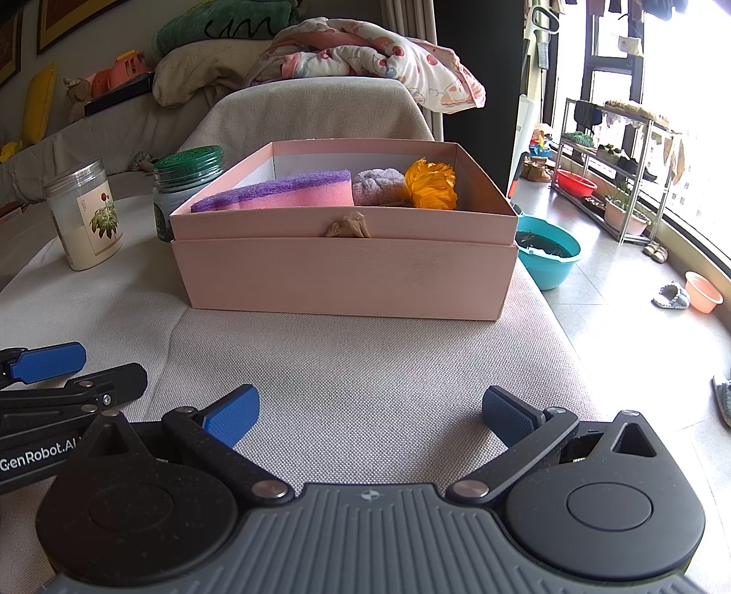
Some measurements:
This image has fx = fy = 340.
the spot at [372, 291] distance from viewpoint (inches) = 7.5
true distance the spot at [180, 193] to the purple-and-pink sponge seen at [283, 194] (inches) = 4.4
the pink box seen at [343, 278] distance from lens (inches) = 7.3
